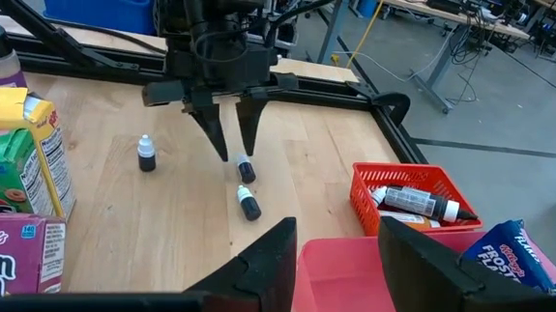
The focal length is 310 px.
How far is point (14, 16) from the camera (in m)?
0.404
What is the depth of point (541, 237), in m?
1.884
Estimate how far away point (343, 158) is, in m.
0.509
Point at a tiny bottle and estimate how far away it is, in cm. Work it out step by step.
Position in the image: (146, 154)
Opposite edges: (146, 134), (146, 171)
Apparent span = 171 − 134 = 37 px
Real span ≈ 4.6 cm
Distance = focal length × real span / apparent span = 310 × 4.6 / 37 = 38.5 cm
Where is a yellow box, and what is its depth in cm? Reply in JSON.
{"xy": [24, 111], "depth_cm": 23.1}
